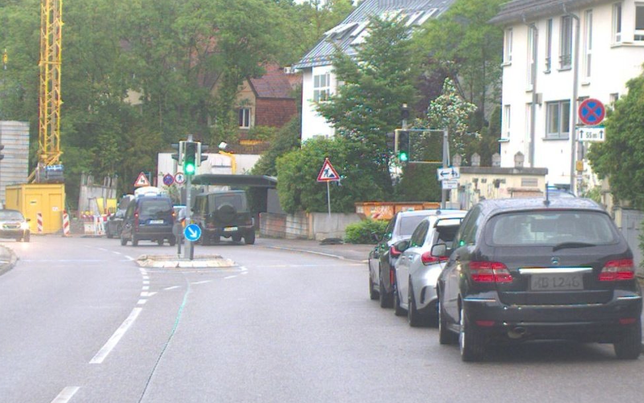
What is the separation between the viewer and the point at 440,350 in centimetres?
2448

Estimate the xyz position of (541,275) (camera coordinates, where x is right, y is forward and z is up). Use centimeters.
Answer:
(210, 2182, -70)

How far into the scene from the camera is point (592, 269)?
71.8 ft

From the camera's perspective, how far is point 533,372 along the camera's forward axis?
20.9 m

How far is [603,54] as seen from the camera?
2919 inches

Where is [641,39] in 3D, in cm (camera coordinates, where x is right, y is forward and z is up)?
(980, 6998, 494)

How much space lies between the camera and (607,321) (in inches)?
860

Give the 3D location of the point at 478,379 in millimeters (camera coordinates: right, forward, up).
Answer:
(1406, 20340, -1585)

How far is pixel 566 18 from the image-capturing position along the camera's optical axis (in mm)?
78708

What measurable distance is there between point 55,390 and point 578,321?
213 inches

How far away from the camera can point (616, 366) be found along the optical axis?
2179 centimetres

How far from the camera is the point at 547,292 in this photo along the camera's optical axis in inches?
853

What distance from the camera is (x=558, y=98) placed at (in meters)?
78.9

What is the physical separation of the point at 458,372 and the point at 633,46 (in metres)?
51.0
